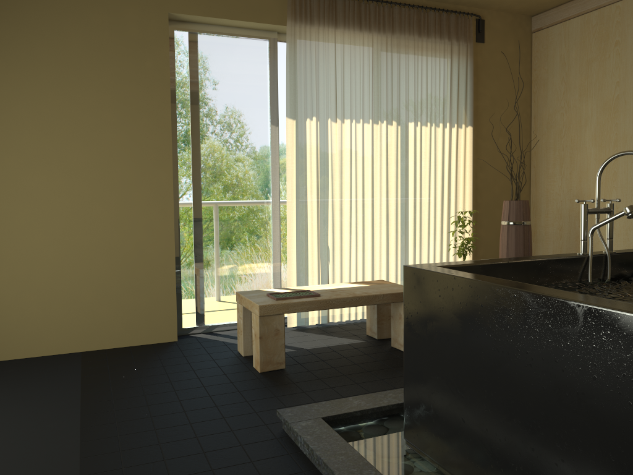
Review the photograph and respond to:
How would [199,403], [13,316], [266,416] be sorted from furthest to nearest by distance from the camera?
1. [13,316]
2. [199,403]
3. [266,416]

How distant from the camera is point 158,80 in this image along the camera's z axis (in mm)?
3803

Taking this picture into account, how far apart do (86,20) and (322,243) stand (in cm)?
227

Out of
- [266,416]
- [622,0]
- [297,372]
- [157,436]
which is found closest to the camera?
[157,436]

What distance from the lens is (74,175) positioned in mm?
3625

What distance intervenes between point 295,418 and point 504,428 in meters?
0.97

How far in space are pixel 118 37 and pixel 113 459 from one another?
107 inches

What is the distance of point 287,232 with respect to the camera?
4.19 m

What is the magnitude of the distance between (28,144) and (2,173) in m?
0.24

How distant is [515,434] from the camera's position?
1623 mm

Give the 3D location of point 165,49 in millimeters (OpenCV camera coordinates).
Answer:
(-1047, -1247, 3812)

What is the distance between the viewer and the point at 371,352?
359 cm

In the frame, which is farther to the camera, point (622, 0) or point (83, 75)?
point (622, 0)

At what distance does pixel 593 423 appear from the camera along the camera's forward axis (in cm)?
137

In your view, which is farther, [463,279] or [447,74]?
[447,74]

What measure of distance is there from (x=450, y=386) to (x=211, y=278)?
103 inches

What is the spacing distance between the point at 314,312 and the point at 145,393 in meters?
1.68

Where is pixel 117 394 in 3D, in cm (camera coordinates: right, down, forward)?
(-104, 87, 288)

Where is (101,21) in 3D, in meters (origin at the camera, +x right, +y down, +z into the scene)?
(-1.43, -1.38, 3.64)

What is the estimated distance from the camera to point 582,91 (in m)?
4.58

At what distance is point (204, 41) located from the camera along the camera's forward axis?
4082 millimetres

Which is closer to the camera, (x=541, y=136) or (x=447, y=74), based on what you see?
(x=447, y=74)

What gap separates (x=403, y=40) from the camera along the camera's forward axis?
450 centimetres
